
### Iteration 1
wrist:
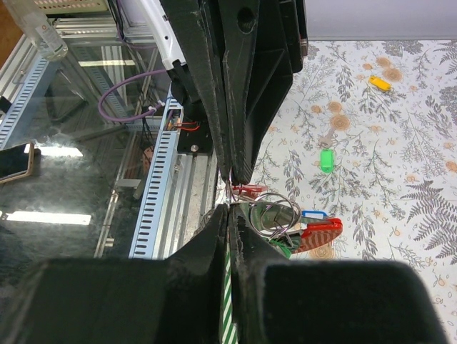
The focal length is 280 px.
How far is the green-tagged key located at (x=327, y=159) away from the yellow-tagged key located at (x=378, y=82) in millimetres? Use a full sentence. The green-tagged key located at (x=327, y=159) and the yellow-tagged key located at (x=378, y=82) sit about 230 millimetres from each other.
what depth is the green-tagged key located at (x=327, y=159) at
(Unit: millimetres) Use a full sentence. In camera coordinates, the green-tagged key located at (x=327, y=159) has a depth of 515 millimetres.
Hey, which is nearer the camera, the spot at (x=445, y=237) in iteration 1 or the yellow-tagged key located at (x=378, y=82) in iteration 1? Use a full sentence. Comparing how far the spot at (x=445, y=237) in iteration 1 and the yellow-tagged key located at (x=378, y=82) in iteration 1 are from the camera, the nearer is the spot at (x=445, y=237) in iteration 1.
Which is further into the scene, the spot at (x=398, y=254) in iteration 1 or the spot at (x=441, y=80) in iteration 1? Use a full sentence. Between the spot at (x=398, y=254) in iteration 1 and the spot at (x=441, y=80) in iteration 1, the object deeper in the scene is the spot at (x=441, y=80) in iteration 1.

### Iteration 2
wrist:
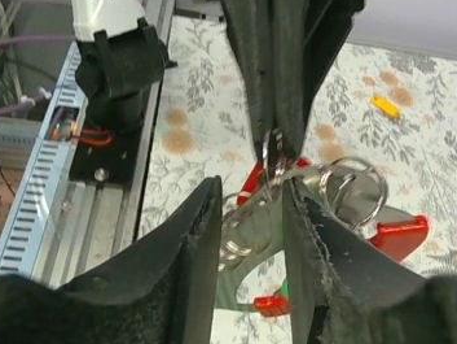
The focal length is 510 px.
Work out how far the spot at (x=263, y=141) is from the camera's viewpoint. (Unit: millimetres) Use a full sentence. From the lens, the spot at (x=263, y=141) is about 169 millimetres away.
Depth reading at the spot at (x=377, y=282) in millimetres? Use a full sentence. The range from the camera to the spot at (x=377, y=282) is 76 millimetres.
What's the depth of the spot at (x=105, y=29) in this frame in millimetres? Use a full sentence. The range from the camera to the spot at (x=105, y=29) is 497 millimetres.
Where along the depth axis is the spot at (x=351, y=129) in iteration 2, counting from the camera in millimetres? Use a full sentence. The z-distance from the camera to the spot at (x=351, y=129) in iteration 2 is 698 millimetres.

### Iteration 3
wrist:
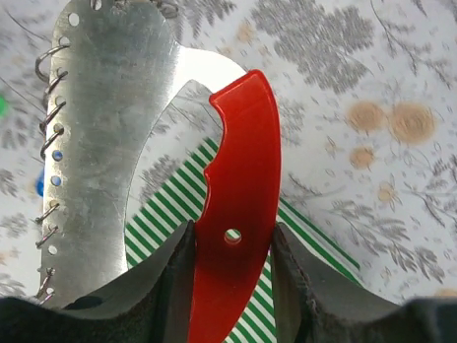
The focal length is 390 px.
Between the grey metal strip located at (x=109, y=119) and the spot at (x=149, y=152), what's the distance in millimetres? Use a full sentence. From the grey metal strip located at (x=109, y=119) to the spot at (x=149, y=152) it is 240 millimetres.
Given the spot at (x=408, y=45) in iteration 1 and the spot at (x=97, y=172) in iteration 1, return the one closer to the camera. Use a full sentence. Of the two, the spot at (x=408, y=45) in iteration 1 and the spot at (x=97, y=172) in iteration 1, the one nearest the camera is the spot at (x=97, y=172) in iteration 1.
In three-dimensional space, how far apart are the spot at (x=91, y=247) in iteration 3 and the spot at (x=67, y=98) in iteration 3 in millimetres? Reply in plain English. Straight-line distance, the spot at (x=91, y=247) in iteration 3 to the spot at (x=67, y=98) in iteration 3: 56 millimetres.
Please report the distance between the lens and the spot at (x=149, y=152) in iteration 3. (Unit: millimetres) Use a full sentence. The spot at (x=149, y=152) in iteration 3 has a depth from the camera of 371 millimetres.
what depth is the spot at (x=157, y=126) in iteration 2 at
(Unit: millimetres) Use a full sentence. Along the camera's viewing axis, the spot at (x=157, y=126) in iteration 2 is 646 millimetres out.
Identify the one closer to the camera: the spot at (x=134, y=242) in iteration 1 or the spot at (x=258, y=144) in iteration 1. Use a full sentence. Looking at the spot at (x=134, y=242) in iteration 1 and the spot at (x=258, y=144) in iteration 1, the camera sits closer to the spot at (x=258, y=144) in iteration 1.
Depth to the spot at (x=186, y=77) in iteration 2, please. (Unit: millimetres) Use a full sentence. The image puts the spot at (x=186, y=77) in iteration 2 at a depth of 705 millimetres.
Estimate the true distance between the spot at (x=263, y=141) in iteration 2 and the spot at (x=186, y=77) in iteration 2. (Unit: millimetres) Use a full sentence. The Euclidean distance from the spot at (x=263, y=141) in iteration 2 to the spot at (x=186, y=77) in iteration 2 measures 555 millimetres.
